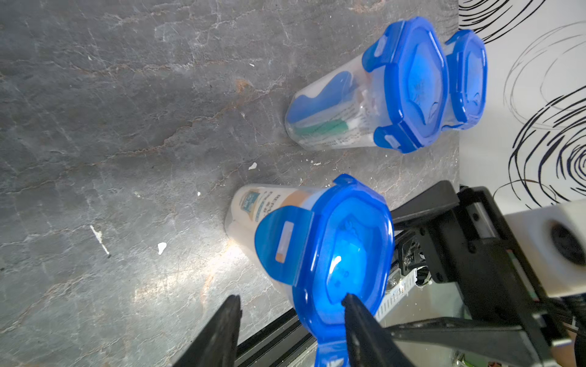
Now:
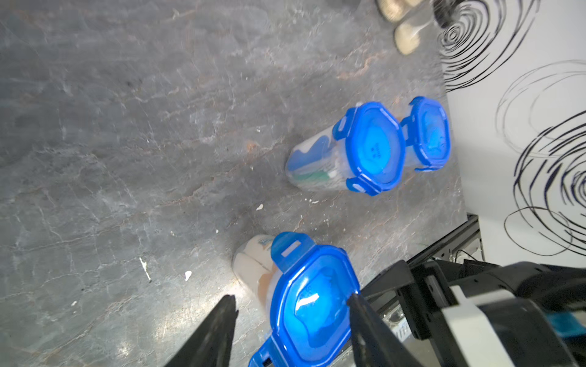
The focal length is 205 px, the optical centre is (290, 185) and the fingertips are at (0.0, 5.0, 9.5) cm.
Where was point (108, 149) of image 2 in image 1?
[20, 62]
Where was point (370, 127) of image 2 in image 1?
[416, 56]
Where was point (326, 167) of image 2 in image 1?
[345, 114]
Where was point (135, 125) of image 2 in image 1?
[65, 29]
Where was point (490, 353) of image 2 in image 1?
out of view
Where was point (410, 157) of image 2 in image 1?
[447, 108]
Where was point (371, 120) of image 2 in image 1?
[417, 45]
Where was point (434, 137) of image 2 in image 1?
[472, 87]
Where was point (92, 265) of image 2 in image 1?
[14, 235]
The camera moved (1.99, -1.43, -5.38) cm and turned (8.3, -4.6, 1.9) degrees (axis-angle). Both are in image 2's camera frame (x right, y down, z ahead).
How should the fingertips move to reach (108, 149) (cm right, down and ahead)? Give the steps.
In image 1: (20, 62)
Lens distortion: small
Corrected for the turn = (20, 62) rotated by (-8.3, 4.6, -1.9) degrees = (73, 115)
Disparity in x = 73 − 108 = -35 px
Pixels from centre = 73 − 290 = -217 px
Depth = (focal length × move right − pixels from centre × move ahead) / disparity = (205 × 1.99 − (-217) × (-5.38)) / (-35) = (407.95 − 1167.46) / (-35) = -759.51 / (-35) = 21.7 cm
Right of the camera ≈ -19.4 cm
Down from the camera ≈ -3.6 cm
From the fingertips = (right, down, depth) − fingertips = (-19.4, -3.6, 21.7) − (0.0, 5.0, 9.5) = (-19.4, -8.6, 12.2) cm
Between the fingers? no
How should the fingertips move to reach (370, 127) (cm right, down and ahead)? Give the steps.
In image 1: (416, 56)
Lens distortion: small
Corrected for the turn = (416, 56) rotated by (-8.3, 4.6, -1.9) degrees = (425, 85)
Disparity in x = 425 − 370 = 55 px
Pixels from centre = 425 − 290 = 135 px
Depth = (focal length × move right − pixels from centre × move ahead) / disparity = (205 × 1.99 − 135 × (-5.38)) / 55 = (407.95 − (-726.3)) / 55 = 1134.25 / 55 = 20.6 cm
Right of the camera ≈ 8.0 cm
Down from the camera ≈ -5.4 cm
From the fingertips = (right, down, depth) − fingertips = (8.0, -5.4, 20.6) − (0.0, 5.0, 9.5) = (8.0, -10.4, 11.1) cm
Between the fingers? no
